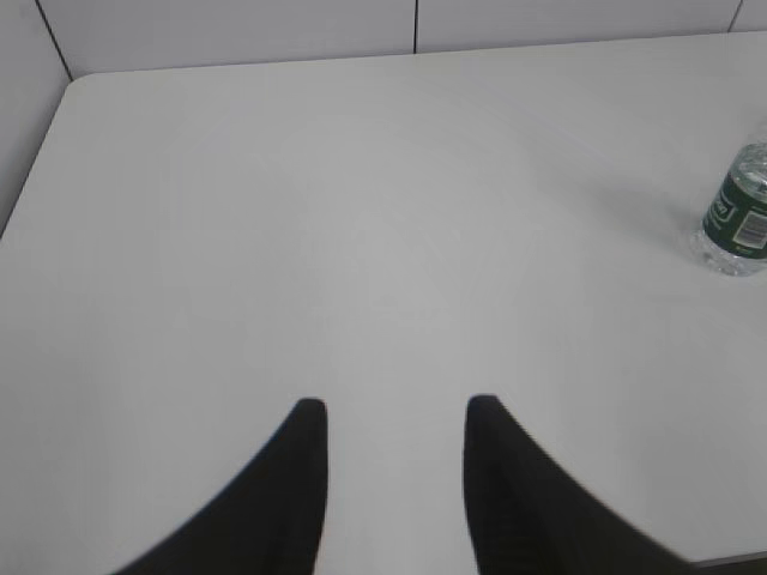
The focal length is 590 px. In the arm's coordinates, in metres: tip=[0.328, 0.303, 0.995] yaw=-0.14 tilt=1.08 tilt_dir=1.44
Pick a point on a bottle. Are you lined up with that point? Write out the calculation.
Bottle: at (731, 236)
Where the gripper would land if it went straight down: below the picture
Gap right in the picture ≈ 0.245 m
Gap up in the picture ≈ 0.252 m
Picture right, in the arm's axes = (cos(yaw), sin(yaw)) = (cos(-0.14), sin(-0.14)) = (0.990, -0.140)
Picture up, in the arm's axes = (-sin(yaw), cos(yaw)) = (0.140, 0.990)
Move = gap right × picture right + gap up × picture up = 0.245 × (0.990, -0.140) + 0.252 × (0.140, 0.990) = (0.278, 0.215) m
Target = tip + move = (0.328, 0.303) + (0.278, 0.215) = (0.606, 0.518) m
Length of the move = √(0.278² + 0.215²) = 0.351 m
Lined up (within 0.02 m)? 0.351 ≥ 0.02, so no
